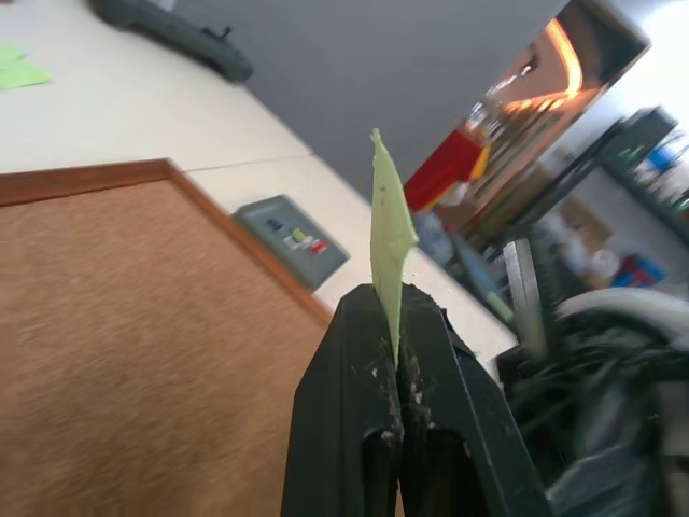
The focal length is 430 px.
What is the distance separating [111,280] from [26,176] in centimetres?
7.2

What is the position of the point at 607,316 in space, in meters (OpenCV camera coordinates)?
(0.090, 0.019, 0.145)

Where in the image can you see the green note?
[390,231]

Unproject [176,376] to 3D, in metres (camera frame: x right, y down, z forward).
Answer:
(-0.072, 0.050, 0.180)

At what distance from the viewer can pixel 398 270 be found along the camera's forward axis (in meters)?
0.073

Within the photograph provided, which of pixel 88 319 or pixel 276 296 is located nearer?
pixel 88 319

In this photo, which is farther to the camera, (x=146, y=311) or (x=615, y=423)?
(x=146, y=311)

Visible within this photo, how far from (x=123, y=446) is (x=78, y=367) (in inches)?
1.37

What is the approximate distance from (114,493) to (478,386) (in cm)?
13.1

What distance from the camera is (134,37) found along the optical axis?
49.7 centimetres

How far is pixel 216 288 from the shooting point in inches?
9.38

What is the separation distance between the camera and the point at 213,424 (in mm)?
174

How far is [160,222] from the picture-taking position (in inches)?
9.85

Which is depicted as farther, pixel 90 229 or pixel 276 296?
pixel 276 296

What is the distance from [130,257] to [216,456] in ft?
0.356

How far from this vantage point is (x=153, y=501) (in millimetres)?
140

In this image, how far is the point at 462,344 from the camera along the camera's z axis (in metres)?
0.071

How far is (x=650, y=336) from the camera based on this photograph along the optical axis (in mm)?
137
